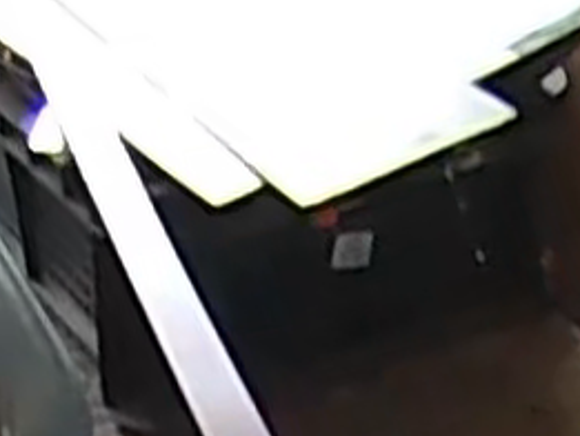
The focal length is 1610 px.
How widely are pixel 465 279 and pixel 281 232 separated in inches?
6.72

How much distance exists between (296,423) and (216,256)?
0.428 feet

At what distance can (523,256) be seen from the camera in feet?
4.024

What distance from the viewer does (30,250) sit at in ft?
3.822

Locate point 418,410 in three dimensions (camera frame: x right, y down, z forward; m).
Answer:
(0.092, 0.137, 1.151)

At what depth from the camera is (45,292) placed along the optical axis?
118.1cm

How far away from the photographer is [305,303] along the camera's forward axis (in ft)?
3.847

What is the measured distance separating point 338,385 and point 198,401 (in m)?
0.393

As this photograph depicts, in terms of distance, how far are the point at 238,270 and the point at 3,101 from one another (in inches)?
8.94

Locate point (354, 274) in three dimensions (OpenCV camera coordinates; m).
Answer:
(0.047, 0.041, 1.172)

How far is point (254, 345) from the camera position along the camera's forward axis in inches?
46.08

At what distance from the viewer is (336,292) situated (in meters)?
1.178

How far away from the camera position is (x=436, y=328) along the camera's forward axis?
48.06 inches

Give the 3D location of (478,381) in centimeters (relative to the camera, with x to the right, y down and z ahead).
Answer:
(14.0, 12.1, 119.0)

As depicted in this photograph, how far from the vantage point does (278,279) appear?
1154 mm

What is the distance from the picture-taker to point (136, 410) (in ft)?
3.792
